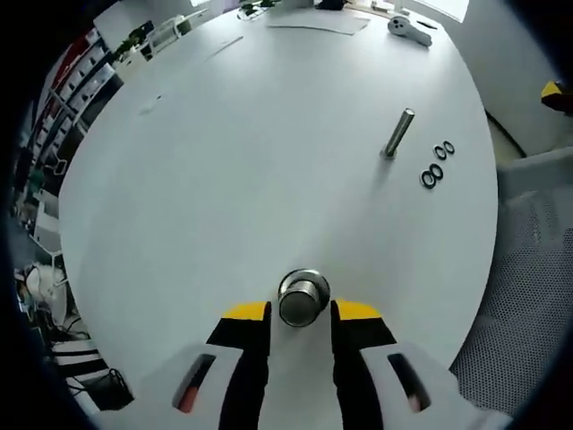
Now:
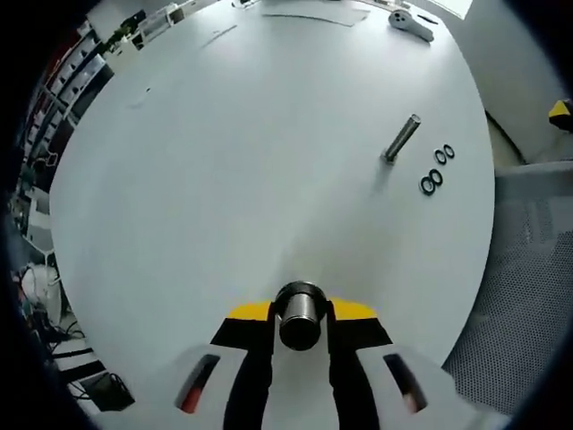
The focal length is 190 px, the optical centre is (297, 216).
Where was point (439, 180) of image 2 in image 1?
[439, 174]
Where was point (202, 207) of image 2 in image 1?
[209, 203]
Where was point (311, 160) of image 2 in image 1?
[313, 158]
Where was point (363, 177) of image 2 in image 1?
[364, 173]
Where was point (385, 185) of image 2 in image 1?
[385, 180]
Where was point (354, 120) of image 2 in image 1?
[354, 120]
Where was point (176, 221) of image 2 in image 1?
[184, 217]
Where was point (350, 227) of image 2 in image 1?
[352, 220]
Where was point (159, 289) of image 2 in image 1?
[164, 283]
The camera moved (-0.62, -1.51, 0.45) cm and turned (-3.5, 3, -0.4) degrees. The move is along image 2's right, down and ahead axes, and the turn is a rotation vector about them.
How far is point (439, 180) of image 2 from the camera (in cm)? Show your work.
Same point in image 1: (439, 174)
Lens distortion: too large to triangulate
Depth by eye ≈ 15.8 cm
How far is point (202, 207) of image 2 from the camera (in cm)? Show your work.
Same point in image 1: (209, 203)
Lens distortion: too large to triangulate
Depth by eye ≈ 15.8 cm
